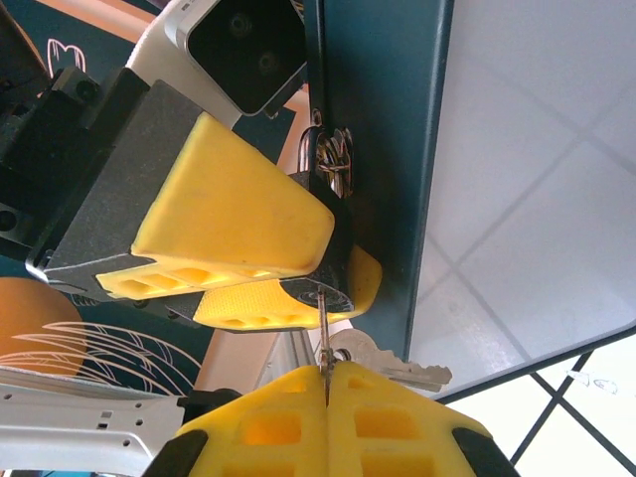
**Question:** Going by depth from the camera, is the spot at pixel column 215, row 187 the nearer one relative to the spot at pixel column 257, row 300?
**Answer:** yes

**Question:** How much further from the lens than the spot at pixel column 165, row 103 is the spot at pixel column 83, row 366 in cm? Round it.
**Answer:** 58

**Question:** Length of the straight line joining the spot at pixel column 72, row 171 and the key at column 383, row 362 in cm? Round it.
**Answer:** 10

